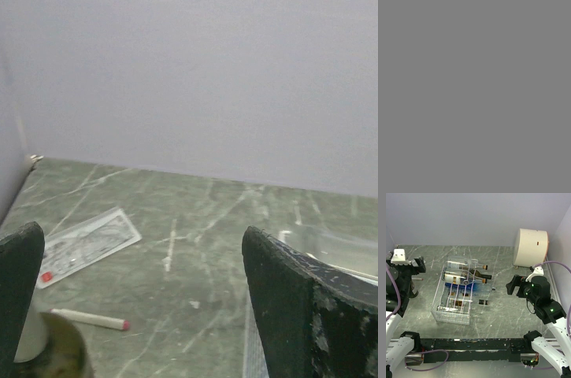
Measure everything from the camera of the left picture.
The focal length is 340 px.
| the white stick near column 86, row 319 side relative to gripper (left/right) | left |
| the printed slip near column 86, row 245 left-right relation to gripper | left |
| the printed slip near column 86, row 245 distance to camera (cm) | 54.2 |
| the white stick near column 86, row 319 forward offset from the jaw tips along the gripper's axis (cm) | 7.2 |
